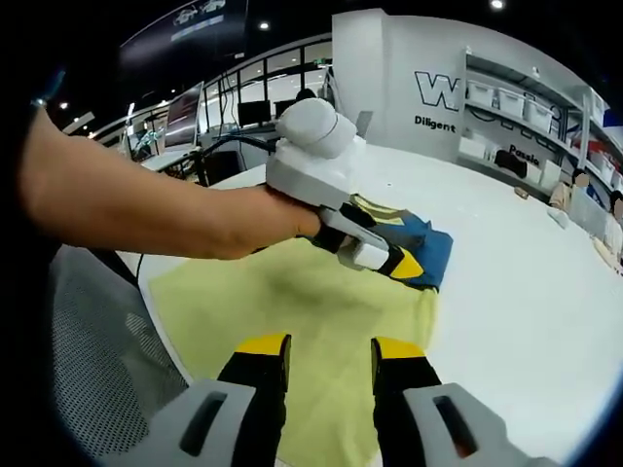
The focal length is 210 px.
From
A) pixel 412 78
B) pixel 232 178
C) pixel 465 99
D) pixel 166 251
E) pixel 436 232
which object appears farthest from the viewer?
pixel 412 78

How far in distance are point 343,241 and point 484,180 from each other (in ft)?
2.962

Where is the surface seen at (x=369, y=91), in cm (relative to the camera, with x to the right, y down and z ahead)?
(58.2, -188.0, 199.9)

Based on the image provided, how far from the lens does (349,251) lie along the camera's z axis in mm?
179

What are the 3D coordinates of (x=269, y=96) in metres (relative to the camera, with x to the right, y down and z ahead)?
(-1.154, -3.176, 3.521)

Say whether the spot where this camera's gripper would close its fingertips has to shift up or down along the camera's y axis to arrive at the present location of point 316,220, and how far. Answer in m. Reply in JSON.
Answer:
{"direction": "up", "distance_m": 0.073}

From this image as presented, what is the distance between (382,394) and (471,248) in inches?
13.66

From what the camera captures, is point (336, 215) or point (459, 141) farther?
point (459, 141)

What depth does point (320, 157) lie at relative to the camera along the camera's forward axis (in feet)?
0.444

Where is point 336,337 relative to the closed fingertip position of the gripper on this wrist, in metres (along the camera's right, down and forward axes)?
(0.003, 0.042, 0.070)

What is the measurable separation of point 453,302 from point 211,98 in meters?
6.794

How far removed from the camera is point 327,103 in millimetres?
118

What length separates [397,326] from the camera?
0.202 metres

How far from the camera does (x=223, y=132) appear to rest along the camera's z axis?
2404mm

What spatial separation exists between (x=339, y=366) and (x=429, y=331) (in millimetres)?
105

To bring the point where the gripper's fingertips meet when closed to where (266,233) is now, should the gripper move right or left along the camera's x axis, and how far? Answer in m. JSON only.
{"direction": "left", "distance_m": 0.052}

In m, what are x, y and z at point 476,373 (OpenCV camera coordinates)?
(0.163, 0.137, 0.138)

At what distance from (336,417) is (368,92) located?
2.817 metres

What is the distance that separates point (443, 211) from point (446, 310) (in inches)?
11.23

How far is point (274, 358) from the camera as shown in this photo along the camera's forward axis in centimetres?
8.1

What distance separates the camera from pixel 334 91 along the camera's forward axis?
6.821 ft

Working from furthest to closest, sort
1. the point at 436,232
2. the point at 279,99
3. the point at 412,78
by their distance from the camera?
the point at 279,99, the point at 412,78, the point at 436,232

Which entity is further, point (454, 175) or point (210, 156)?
point (210, 156)

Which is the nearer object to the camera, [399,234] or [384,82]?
[399,234]

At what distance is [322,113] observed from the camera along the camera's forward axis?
116 mm

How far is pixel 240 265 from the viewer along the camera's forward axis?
28.8 cm

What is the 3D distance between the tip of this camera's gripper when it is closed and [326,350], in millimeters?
78
